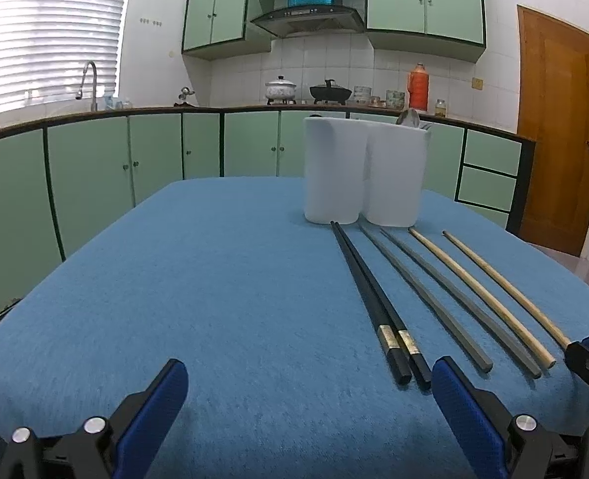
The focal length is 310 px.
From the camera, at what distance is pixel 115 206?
1387 mm

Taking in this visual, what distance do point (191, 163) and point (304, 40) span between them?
1426 millimetres

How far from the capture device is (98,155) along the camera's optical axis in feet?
4.028

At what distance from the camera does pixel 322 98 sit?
6.602 ft

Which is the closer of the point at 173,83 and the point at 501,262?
the point at 501,262

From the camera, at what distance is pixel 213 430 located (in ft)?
0.339

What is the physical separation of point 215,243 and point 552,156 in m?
2.626

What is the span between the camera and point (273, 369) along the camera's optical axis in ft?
0.456

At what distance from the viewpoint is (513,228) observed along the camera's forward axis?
1563 mm

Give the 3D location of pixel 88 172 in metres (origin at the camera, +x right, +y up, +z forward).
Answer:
(-0.990, 0.351, 1.192)

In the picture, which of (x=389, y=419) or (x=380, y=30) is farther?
(x=380, y=30)

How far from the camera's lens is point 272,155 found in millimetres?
2066

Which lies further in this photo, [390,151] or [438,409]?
[390,151]

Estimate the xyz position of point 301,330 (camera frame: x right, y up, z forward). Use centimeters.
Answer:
(0.4, -5.2, 16.8)

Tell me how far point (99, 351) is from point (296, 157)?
1.971 m

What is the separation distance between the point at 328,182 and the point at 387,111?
1610mm

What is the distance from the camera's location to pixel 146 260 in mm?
251
